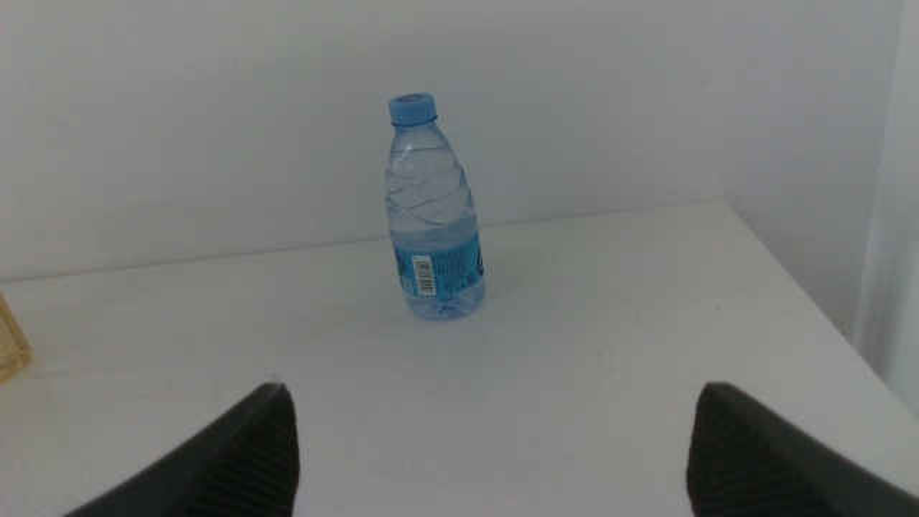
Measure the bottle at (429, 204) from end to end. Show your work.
True size ~ 16.4 cm
Opposite edges: (414, 93), (446, 318)
Apparent size = sqrt((446 - 414)**2 + (318 - 93)**2) = 227 px
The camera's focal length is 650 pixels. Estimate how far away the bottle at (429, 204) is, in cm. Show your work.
Distance from the camera = focal length * true size / apparent size = 650 * 16.4 / 227 = 47.0 cm
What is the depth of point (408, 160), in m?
0.447
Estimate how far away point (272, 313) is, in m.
0.541
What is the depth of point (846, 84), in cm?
56.7
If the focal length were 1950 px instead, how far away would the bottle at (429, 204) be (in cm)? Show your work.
Distance from the camera = focal length * true size / apparent size = 1950 * 16.4 / 227 = 140.9 cm
